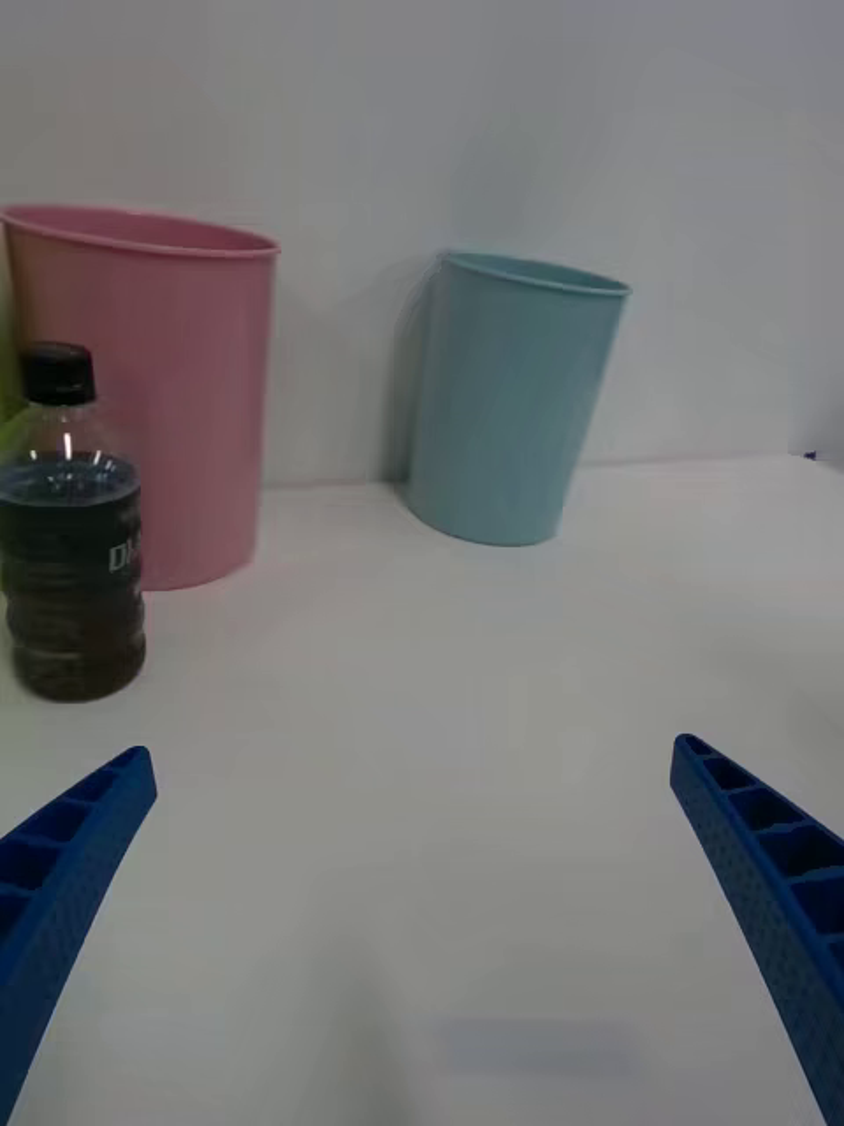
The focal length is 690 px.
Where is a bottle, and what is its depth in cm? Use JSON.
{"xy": [71, 530], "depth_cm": 32.4}
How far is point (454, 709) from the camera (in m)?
0.415
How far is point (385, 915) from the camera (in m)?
0.289
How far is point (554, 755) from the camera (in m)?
0.391
